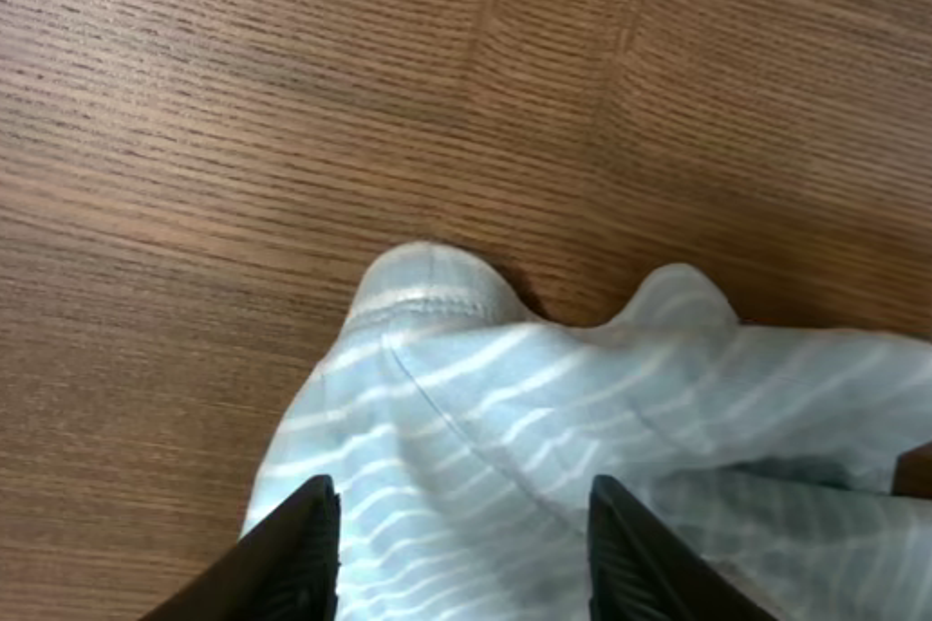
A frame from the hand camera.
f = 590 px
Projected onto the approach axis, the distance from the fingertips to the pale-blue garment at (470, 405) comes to 5.7 cm.
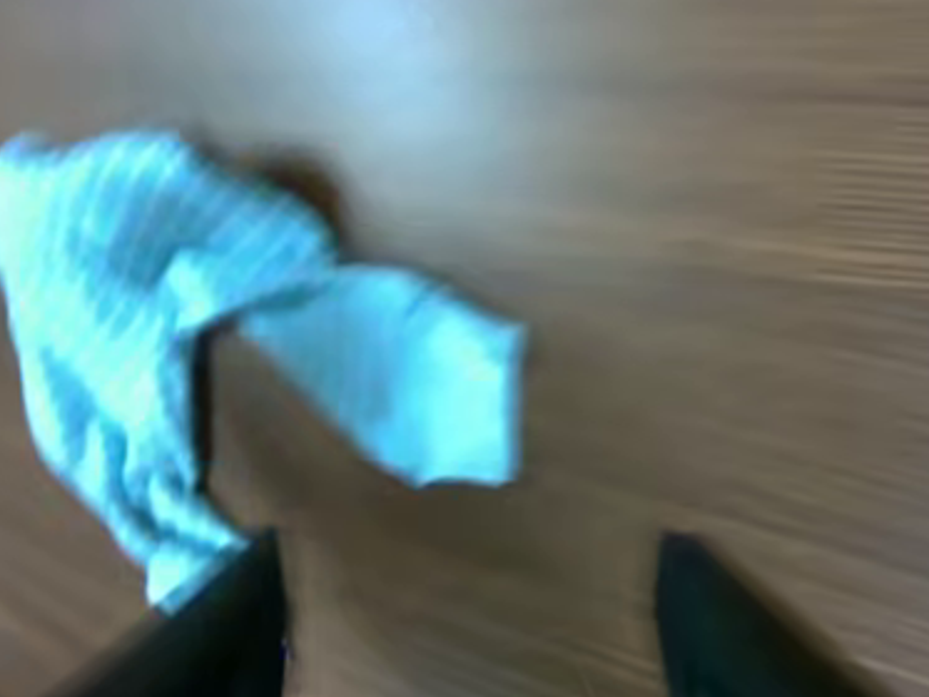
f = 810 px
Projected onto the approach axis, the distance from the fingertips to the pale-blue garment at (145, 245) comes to 23.0 cm.
